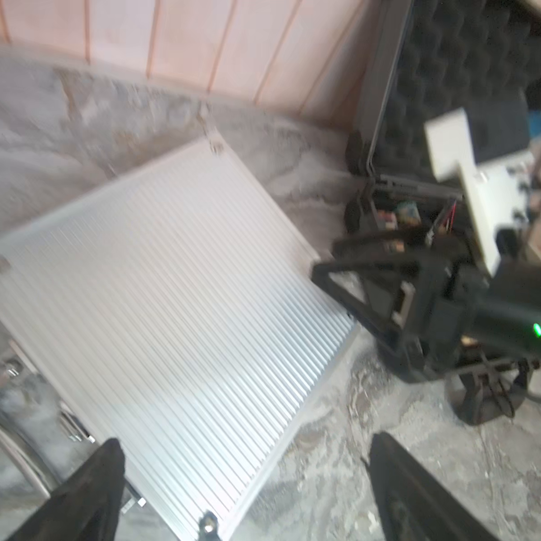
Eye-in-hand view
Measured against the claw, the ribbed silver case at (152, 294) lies left.
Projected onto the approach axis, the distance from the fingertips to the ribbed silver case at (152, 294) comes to 107 mm.
